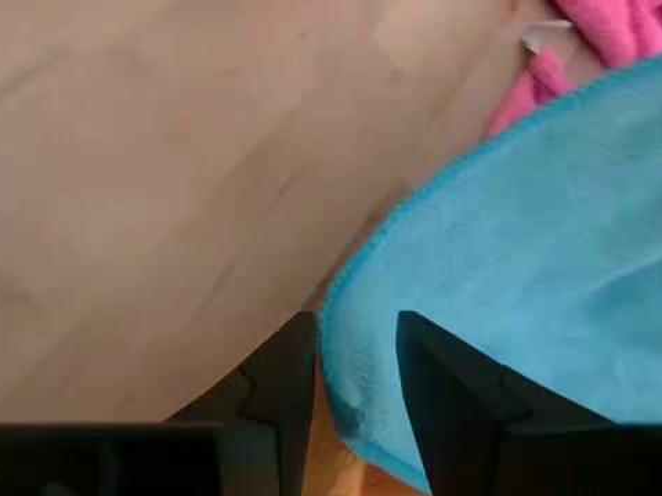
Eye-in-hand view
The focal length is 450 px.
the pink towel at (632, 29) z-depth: 10.9 inches
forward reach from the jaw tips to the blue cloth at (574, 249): 1.9 inches
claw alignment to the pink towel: 7.2 inches to the right, 3.5 inches up
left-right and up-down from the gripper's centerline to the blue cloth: 3.0 inches to the right, 0.1 inches up
